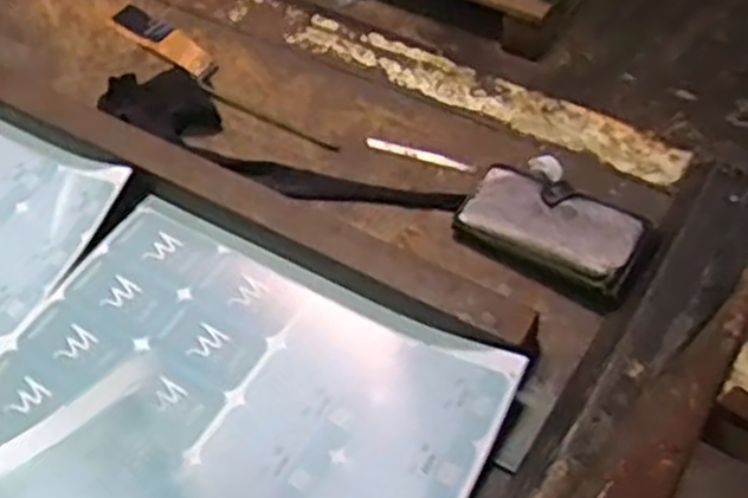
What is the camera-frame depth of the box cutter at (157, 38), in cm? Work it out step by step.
Edge pixels: (116, 12), (215, 71)
True size across the view ≈ 12.3 cm
Size in the image = √((215 - 116)² + (71 - 12)²) = 115 px
Focal length ≈ 870 px
Depth = focal length × true size / size in the image = 870 × 12.3 / 115 = 93.1 cm
